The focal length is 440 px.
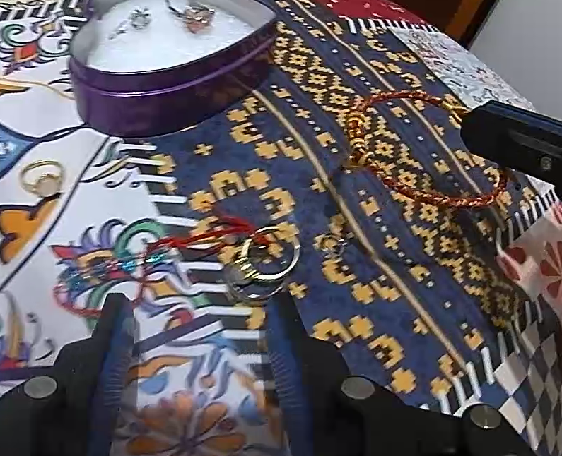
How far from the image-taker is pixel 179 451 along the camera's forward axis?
112 millimetres

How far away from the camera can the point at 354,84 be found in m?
0.22

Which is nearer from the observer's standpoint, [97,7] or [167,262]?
[167,262]

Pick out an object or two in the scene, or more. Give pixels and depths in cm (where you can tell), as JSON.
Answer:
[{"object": "single gold ring", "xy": [43, 178]}, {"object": "purple heart-shaped tin", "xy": [172, 74], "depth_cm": 15.8}]

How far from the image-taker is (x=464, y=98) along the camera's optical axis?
25.1cm

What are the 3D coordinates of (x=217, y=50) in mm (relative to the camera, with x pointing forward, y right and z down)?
(183, -27, -80)

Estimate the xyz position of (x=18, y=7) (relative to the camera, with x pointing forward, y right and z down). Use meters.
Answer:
(0.201, -0.153, -0.133)

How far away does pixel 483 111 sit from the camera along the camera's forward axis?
0.491ft

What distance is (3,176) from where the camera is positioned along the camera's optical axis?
14.6cm

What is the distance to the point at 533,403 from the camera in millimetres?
149

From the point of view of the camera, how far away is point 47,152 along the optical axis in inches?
6.36

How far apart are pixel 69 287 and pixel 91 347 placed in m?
0.05

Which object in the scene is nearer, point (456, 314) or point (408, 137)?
point (456, 314)

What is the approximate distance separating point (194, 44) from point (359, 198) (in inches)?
4.05

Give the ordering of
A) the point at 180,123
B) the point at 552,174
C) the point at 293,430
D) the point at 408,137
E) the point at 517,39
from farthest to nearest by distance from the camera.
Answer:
the point at 517,39
the point at 408,137
the point at 180,123
the point at 552,174
the point at 293,430

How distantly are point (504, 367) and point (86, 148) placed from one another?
19.6 cm

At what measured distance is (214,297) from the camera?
0.15 metres

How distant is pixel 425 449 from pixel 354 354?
2.99 inches
